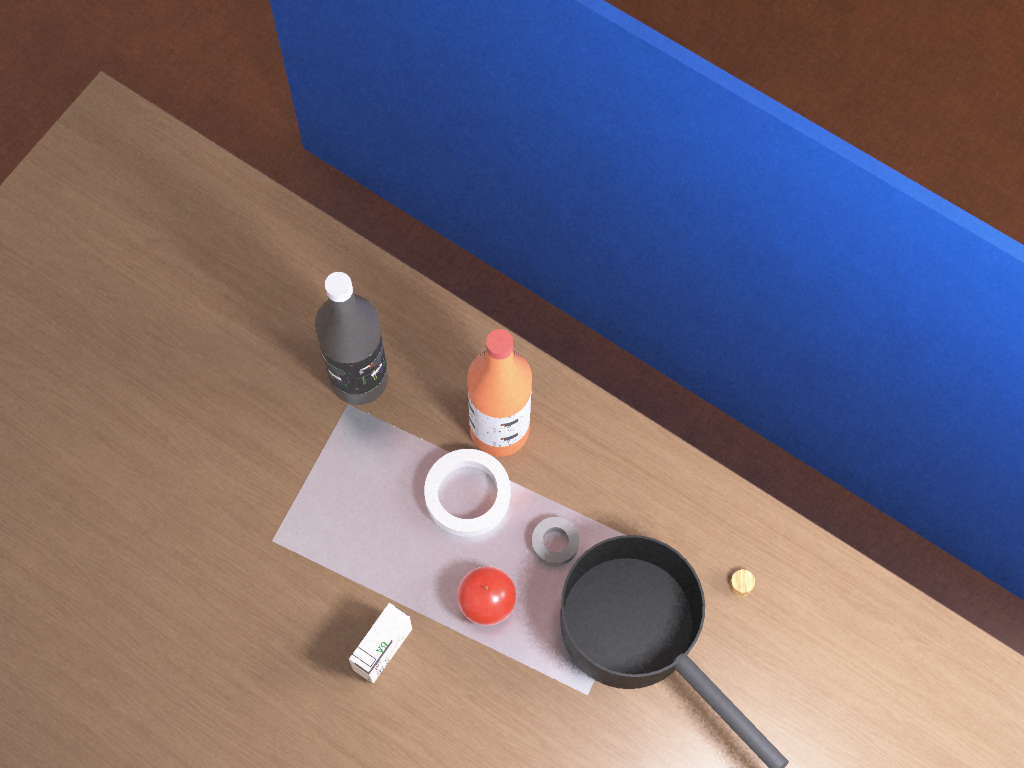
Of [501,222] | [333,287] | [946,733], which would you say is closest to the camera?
[333,287]

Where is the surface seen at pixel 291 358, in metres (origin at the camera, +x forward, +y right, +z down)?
(2.190, -0.286, -0.033)

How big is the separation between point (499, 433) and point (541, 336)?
98.3 cm

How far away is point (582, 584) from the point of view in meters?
2.085

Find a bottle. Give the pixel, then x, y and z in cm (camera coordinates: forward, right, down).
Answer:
(351, 343), at (198.4, -18.9, -4.8)

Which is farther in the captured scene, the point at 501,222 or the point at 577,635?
the point at 501,222

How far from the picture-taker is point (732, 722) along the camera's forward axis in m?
1.923

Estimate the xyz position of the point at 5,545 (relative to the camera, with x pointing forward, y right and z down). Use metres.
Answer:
(2.101, -0.631, 0.201)

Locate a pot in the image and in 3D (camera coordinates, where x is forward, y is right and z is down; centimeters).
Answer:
(644, 625), at (206.8, 16.2, 29.6)

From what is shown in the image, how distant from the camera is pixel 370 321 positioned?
198.8cm

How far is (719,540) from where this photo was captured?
6.923 ft

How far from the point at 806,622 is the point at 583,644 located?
27.7 cm

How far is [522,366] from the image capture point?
1962 mm

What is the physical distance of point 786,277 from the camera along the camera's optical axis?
2407 mm

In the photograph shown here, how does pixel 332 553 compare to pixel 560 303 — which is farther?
pixel 560 303

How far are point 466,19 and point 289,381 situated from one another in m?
0.575

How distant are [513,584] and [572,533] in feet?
0.341

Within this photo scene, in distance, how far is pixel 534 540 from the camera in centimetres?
208.8

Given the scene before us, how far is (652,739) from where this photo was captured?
2.025 metres
